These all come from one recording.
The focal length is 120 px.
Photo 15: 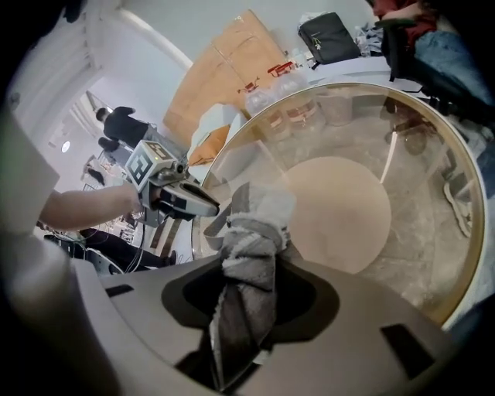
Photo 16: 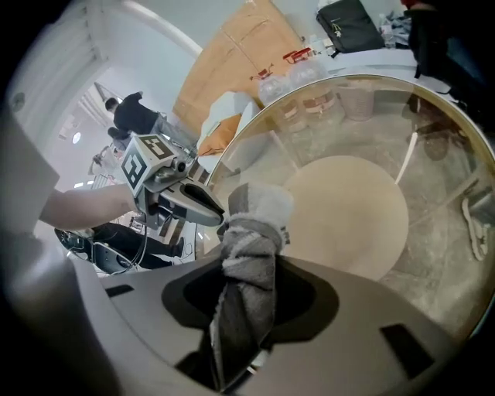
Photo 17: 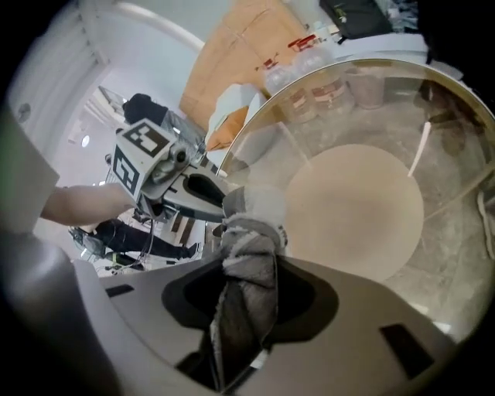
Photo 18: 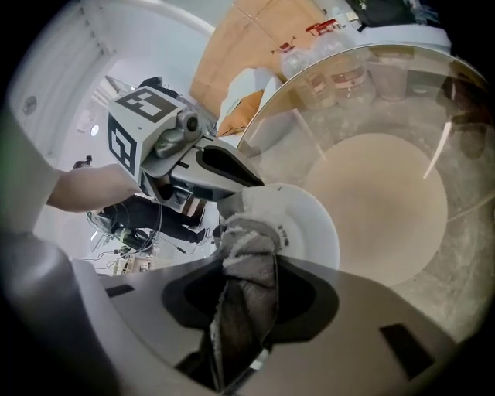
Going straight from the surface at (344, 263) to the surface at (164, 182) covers 0.421 metres.
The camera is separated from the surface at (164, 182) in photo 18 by 0.123 metres.
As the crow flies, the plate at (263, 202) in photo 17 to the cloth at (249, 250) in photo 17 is 0.045 metres.
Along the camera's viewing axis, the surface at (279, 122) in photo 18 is 0.333 metres out.
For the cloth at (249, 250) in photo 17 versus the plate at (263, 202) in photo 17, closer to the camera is the cloth.
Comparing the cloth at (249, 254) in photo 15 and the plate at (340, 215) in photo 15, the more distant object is the plate.
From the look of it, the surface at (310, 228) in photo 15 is 0.359 metres from the camera.
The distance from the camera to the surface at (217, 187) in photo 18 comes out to 0.118 metres.
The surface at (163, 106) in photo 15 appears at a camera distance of 1.203 metres.
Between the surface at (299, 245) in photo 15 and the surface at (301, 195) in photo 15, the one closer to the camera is the surface at (299, 245) in photo 15.
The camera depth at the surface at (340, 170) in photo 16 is 0.350 metres.
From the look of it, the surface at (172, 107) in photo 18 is 0.099 metres from the camera.
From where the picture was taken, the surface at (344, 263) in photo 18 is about 0.233 metres away.
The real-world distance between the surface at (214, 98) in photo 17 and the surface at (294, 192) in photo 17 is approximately 1.475 metres.
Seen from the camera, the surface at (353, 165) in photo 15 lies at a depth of 0.340 metres.
